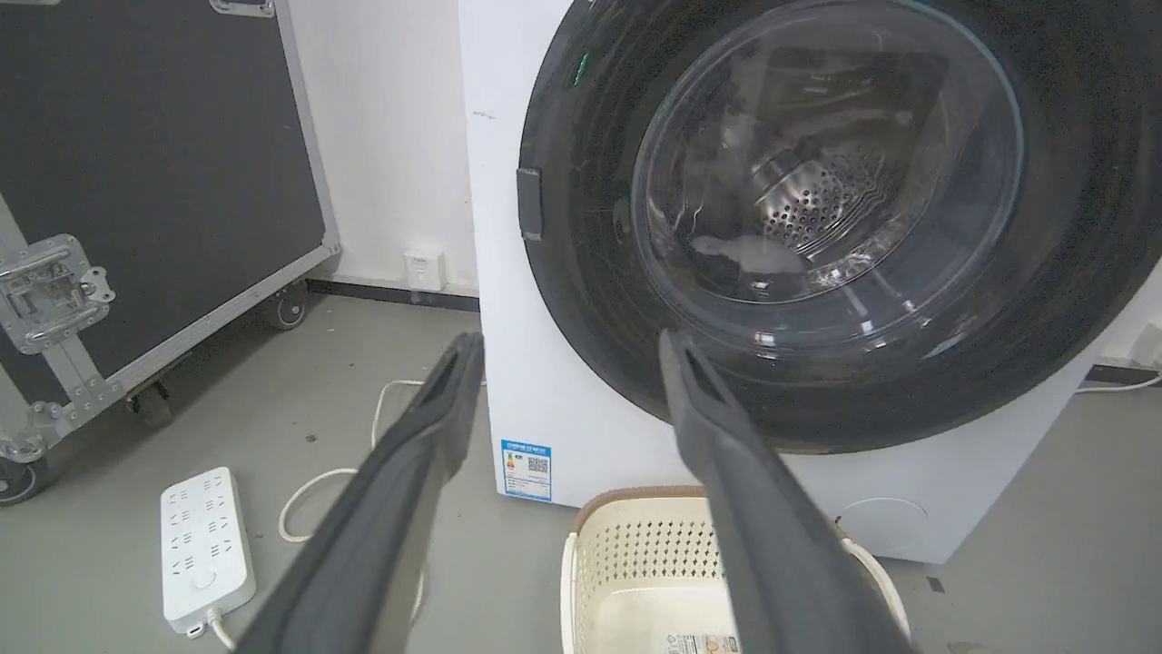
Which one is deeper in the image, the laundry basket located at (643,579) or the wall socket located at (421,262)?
That's the wall socket.
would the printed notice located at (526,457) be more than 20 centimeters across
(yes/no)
no
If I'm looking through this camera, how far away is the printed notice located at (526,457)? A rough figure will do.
It's about 60 centimeters away.
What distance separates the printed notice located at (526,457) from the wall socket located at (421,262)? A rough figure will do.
It's about 70 centimeters.
